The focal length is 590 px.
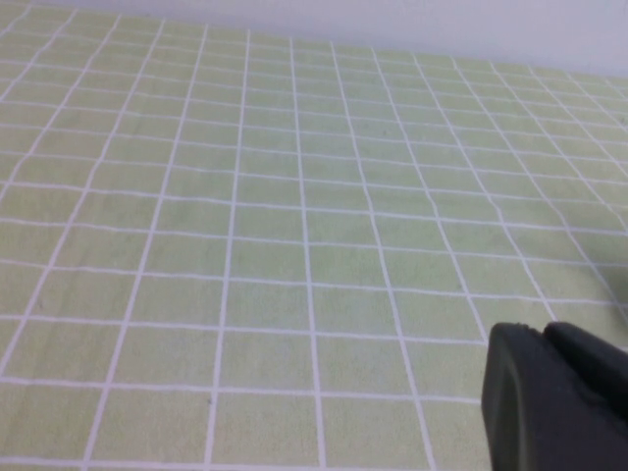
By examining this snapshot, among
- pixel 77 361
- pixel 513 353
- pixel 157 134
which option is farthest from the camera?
pixel 157 134

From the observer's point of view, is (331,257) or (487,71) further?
(487,71)

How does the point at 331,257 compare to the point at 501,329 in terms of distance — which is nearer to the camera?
the point at 501,329

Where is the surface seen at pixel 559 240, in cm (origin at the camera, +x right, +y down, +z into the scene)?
(18.0, -0.2, 43.2)

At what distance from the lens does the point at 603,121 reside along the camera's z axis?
25.36 inches

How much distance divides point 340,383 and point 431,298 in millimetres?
94

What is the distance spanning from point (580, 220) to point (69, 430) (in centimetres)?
38.5

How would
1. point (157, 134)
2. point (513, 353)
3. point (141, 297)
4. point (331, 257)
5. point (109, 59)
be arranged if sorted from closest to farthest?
point (513, 353) < point (141, 297) < point (331, 257) < point (157, 134) < point (109, 59)

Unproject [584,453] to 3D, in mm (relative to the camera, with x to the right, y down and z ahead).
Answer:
(29, 22, 63)

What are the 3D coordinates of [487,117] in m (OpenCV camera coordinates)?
(0.178, -0.127, 0.601)

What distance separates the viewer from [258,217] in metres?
0.403

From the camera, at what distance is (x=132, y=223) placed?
37.7 centimetres

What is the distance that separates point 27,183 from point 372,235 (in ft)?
0.762

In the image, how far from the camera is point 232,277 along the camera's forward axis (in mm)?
349

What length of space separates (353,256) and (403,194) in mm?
96

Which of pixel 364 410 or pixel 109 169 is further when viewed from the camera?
pixel 109 169

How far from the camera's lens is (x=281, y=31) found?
28.67 inches

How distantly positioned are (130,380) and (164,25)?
50.5cm

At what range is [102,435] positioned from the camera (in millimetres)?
256

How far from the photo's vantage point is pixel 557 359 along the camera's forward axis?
9.3 centimetres

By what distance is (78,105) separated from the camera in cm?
49.2

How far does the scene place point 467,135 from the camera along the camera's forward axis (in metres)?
0.559

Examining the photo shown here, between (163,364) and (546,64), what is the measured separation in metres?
0.682
